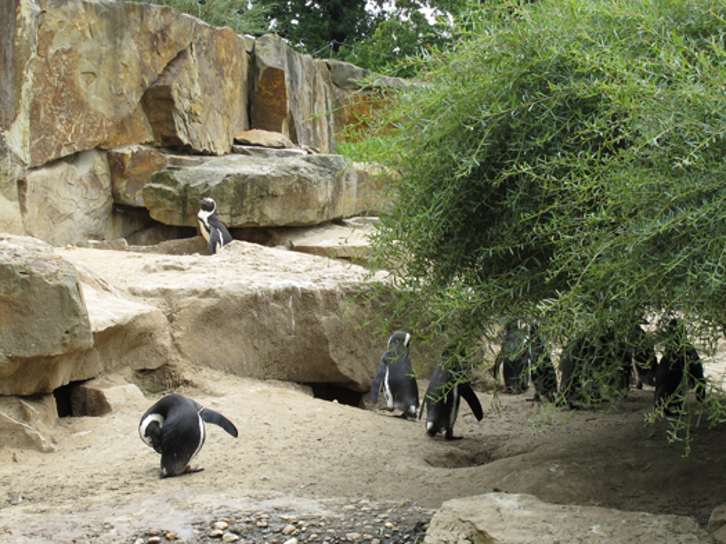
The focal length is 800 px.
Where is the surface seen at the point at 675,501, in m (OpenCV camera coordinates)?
(1.65, 1.22, 4.15)

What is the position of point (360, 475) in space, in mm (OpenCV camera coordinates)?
(-16, 1265, 4971)

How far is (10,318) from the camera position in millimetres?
5281

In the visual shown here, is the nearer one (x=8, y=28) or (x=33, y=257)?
(x=33, y=257)

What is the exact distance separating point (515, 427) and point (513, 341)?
8.60 feet

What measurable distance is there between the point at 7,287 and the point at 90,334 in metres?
0.63

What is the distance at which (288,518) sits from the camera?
4.07 meters

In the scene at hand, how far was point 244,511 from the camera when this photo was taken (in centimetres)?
414

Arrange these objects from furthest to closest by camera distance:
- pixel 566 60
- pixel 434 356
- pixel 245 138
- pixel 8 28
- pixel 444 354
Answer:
pixel 245 138
pixel 8 28
pixel 434 356
pixel 444 354
pixel 566 60

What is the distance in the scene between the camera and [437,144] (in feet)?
13.7

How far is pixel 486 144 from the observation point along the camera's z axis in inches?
155

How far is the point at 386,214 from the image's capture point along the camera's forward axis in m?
4.95

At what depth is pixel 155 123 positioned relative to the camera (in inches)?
515

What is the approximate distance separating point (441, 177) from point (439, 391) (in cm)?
222

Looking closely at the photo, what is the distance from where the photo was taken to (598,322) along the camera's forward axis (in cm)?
335

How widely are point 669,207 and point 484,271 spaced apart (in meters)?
1.50

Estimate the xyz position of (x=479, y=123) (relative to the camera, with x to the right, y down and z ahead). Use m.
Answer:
(0.57, -0.73, 3.94)

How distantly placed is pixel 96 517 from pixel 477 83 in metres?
2.88

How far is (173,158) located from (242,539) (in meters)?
9.85

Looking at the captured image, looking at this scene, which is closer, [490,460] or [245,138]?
[490,460]

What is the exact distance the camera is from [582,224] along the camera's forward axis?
3.73m

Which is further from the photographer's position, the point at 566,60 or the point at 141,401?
the point at 141,401

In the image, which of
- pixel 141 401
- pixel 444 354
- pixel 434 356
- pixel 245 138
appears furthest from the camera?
pixel 245 138
